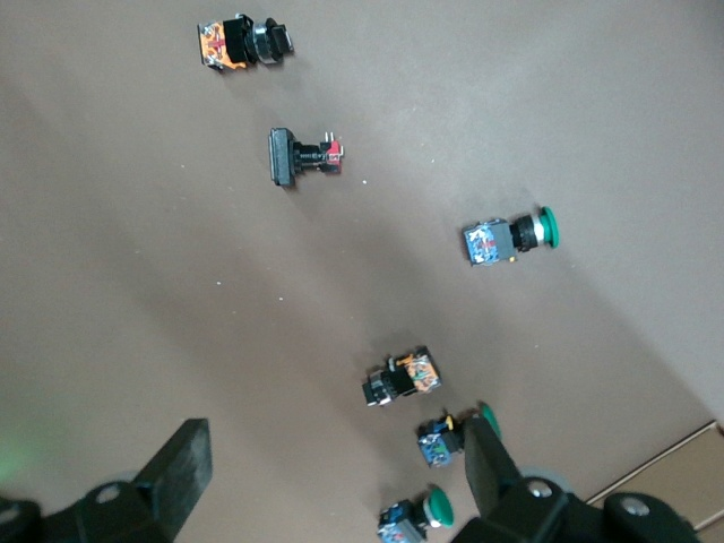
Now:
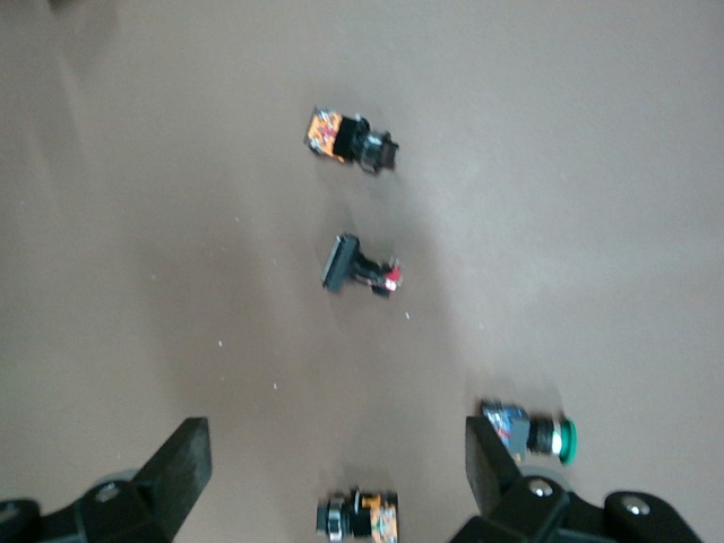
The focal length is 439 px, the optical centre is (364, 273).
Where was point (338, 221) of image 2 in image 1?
[267, 125]
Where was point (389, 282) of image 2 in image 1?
[333, 156]
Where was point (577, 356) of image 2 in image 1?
[530, 148]
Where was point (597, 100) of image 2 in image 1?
out of view
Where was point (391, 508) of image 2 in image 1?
[424, 356]
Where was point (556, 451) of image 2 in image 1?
[540, 238]
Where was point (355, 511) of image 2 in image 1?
[392, 370]
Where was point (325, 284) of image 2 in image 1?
[277, 183]
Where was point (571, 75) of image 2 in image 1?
out of view
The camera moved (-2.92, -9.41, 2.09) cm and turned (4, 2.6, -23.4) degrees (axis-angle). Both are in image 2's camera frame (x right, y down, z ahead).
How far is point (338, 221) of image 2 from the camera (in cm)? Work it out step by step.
Same point in image 1: (267, 125)
Lens distortion: small
Corrected for the turn = (267, 125) rotated by (-4, -2.6, 23.4) degrees = (309, 127)
Disparity in y = 127 - 221 = -94 px
Pixels from centre = 127 - 273 = -146 px
Depth = (focal length × move down - pixels from centre × move ahead) / disparity = (439 × (-9.41) - (-146) × 2.09) / (-94) = (-4130.99 - (-305.14)) / (-94) = -3825.85 / (-94) = 40.7 cm
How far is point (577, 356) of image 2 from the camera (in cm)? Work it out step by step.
Same point in image 1: (530, 148)
Lens distortion: small
Corrected for the turn = (530, 148) rotated by (-4, -2.6, 23.4) degrees = (535, 251)
Disparity in y = 251 - 356 = -105 px
Pixels from centre = 251 - 273 = -22 px
Depth = (focal length × move down - pixels from centre × move ahead) / disparity = (439 × (-9.41) - (-22) × 2.09) / (-105) = (-4130.99 - (-45.98)) / (-105) = -4085.01 / (-105) = 38.9 cm
